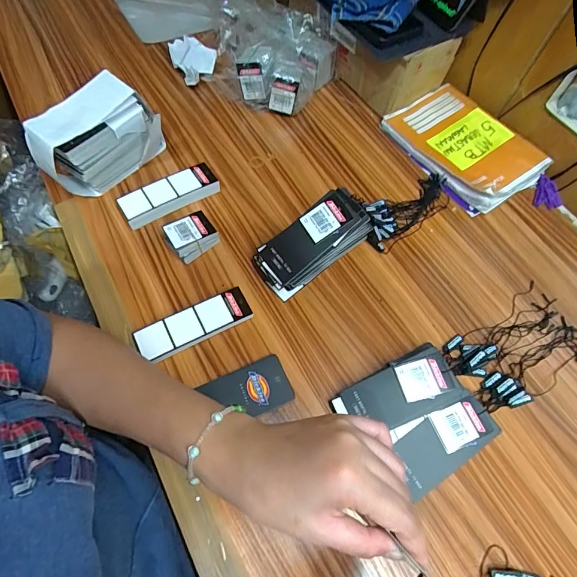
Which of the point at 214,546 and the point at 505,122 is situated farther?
the point at 505,122

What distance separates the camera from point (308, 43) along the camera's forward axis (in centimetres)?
56.3

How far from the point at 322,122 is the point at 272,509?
0.526 metres

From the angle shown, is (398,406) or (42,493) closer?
(42,493)

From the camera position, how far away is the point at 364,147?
551 millimetres

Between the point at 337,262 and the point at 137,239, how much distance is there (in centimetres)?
24.3

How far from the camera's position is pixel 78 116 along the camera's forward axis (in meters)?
0.405

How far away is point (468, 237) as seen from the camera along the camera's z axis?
49.4cm

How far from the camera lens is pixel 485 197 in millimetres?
497

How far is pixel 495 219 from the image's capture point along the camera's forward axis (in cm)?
50.9

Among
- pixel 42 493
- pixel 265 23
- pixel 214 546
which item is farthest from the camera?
pixel 265 23

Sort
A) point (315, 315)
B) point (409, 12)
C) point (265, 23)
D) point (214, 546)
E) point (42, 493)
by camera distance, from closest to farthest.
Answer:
point (42, 493) → point (214, 546) → point (315, 315) → point (409, 12) → point (265, 23)

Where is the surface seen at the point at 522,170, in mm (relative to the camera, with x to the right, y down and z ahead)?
(325, -164, 519)

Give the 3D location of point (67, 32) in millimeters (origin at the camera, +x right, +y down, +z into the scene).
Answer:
(-359, -417, 610)

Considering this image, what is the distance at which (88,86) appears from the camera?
42.2 cm

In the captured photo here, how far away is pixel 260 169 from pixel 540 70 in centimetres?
40.3

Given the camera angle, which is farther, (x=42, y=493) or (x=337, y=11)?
(x=337, y=11)

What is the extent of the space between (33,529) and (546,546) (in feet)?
1.342

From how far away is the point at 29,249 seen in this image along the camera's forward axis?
0.461 m

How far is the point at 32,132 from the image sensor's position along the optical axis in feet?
1.293

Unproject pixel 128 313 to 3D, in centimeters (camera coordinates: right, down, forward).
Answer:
(-17.6, 2.8, 41.4)

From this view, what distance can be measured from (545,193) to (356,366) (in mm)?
381

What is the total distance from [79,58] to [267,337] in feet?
1.879
